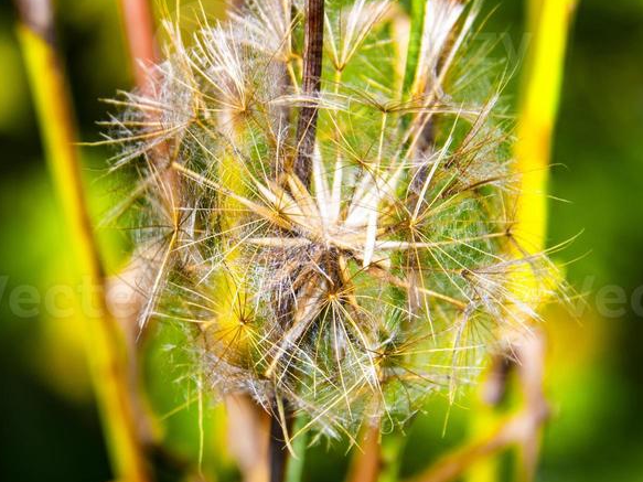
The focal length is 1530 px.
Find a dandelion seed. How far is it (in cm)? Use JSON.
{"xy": [340, 226], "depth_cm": 15.9}
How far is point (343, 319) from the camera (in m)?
0.162
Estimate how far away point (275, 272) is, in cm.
16.0
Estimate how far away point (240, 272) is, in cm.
16.2
